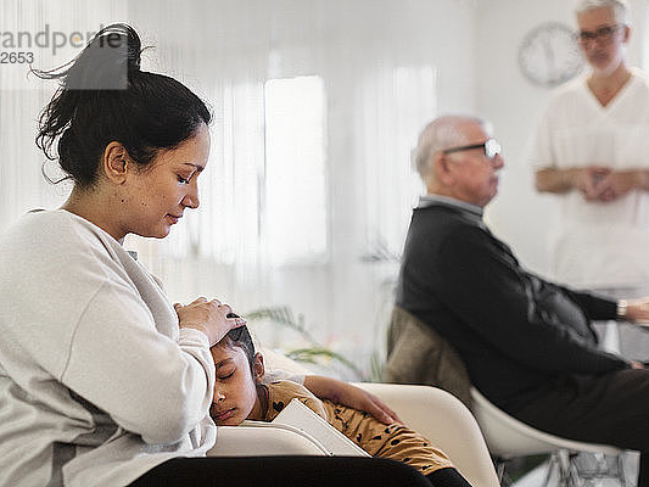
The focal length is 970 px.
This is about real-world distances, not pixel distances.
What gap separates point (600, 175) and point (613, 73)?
39cm

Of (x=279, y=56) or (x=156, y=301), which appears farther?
(x=279, y=56)

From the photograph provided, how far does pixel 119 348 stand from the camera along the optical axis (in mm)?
1231

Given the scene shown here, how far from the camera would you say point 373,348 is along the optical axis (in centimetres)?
399

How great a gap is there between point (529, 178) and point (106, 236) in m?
3.85

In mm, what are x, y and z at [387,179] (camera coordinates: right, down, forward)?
(271, -274, 4138)

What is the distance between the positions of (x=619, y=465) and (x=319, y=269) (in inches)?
50.0

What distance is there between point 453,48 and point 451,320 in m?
2.56

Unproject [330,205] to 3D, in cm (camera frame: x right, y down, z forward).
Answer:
(2, -15, 368)

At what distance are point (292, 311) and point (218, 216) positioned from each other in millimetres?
832

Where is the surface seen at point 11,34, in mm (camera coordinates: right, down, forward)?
(-608, -406, 1868)

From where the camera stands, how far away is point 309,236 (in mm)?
3511

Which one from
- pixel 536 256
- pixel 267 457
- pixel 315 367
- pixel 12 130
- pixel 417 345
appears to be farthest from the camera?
pixel 536 256

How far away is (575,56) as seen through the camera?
4892 mm

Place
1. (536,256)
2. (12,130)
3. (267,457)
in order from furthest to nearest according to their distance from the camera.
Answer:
(536,256)
(12,130)
(267,457)

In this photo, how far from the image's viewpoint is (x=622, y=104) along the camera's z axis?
12.0 feet

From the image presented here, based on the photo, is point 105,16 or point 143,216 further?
point 105,16

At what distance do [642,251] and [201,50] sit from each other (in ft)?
6.66

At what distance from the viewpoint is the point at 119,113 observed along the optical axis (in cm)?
146

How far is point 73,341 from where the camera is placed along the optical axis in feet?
4.06

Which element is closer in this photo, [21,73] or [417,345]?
[21,73]

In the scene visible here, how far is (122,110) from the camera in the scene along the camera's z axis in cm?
146

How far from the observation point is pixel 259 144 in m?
2.89
